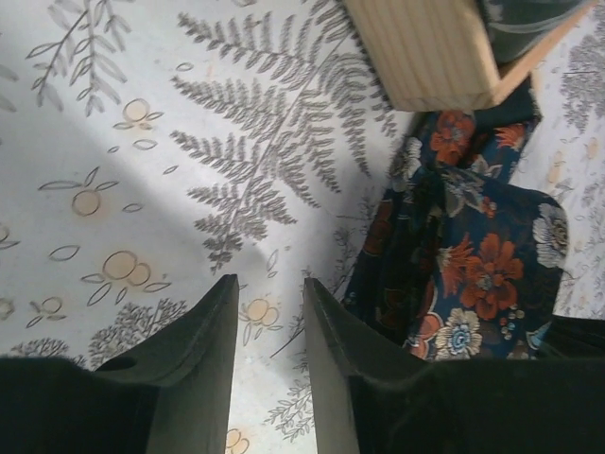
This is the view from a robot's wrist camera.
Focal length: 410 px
<question>Give the depth of the wooden organizer near (433, 52) relative to the camera. Answer in metres. Number only.</question>
<answer>0.148</answer>
<question>Find the distance between the spot at (524, 240) and the camera. Answer in metres. Number only.</question>
<answer>0.160</answer>
<question>Estimate how far from the lens the spot at (555, 268) is. Answer in metres. Number only.</question>
<answer>0.164</answer>
